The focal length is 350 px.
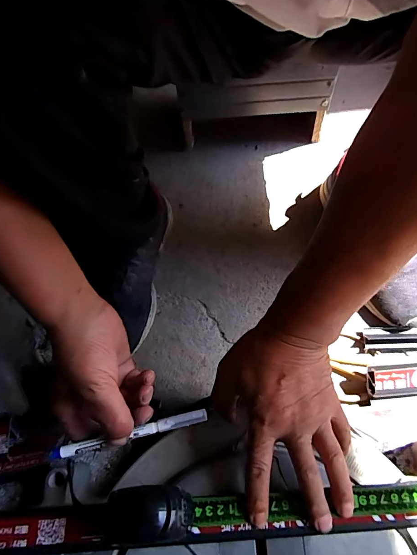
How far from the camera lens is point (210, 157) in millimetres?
692

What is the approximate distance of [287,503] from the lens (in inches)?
12.07

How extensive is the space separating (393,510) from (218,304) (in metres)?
0.336

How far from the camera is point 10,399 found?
40.7cm

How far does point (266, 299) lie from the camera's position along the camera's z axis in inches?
21.07

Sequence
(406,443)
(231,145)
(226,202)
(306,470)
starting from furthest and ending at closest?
(231,145) → (226,202) → (406,443) → (306,470)

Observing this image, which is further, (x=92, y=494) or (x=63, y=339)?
(x=92, y=494)

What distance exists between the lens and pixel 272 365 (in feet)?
1.000

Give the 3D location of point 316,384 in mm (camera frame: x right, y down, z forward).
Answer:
(98, 98, 311)

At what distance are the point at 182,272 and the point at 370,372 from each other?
0.314 m

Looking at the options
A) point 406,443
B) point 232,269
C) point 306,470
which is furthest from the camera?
point 232,269

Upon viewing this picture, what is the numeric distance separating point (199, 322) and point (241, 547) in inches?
11.45

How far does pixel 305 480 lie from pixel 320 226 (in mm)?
213

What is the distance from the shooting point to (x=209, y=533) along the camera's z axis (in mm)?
304

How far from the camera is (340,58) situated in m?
0.406

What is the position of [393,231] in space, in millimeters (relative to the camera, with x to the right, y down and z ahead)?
(128, -31, 240)

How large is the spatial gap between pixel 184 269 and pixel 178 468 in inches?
11.98

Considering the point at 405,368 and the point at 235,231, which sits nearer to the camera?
the point at 405,368

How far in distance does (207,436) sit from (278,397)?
11.7cm

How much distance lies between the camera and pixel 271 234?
0.591m

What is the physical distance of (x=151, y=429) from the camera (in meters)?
0.328

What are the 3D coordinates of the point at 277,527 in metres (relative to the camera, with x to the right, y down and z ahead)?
(0.062, 0.225, 0.301)

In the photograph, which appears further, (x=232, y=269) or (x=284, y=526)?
(x=232, y=269)
